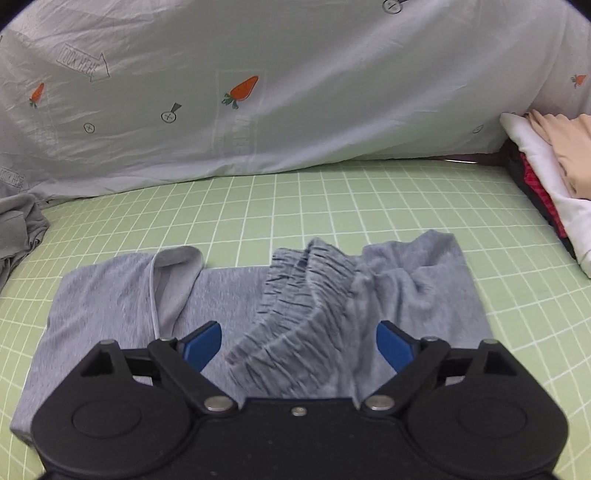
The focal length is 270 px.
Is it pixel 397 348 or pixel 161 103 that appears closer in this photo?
pixel 397 348

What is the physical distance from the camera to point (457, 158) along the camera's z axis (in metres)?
0.44

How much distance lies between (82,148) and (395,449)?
662mm

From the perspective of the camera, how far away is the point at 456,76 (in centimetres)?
29.4

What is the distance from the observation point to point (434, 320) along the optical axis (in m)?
0.24

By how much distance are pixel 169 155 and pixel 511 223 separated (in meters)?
0.61

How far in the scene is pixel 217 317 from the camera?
252mm

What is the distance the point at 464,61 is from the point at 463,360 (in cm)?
41.5

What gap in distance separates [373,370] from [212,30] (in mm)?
455

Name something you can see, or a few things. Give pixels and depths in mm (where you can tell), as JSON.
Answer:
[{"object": "grey shorts", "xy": [281, 295]}, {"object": "carrot-print sheet", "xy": [296, 92], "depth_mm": 354}]

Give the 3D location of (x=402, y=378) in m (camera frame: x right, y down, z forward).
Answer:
(0.026, 0.032, 0.064)

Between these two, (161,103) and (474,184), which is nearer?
(161,103)

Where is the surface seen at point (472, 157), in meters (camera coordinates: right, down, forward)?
(0.328, -0.189, 0.432)

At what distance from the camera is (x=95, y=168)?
449 millimetres

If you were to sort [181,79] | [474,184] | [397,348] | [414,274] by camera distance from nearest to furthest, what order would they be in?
[397,348]
[414,274]
[181,79]
[474,184]

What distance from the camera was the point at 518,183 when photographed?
38.8 centimetres

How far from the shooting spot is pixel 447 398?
51 mm

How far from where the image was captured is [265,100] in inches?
14.53
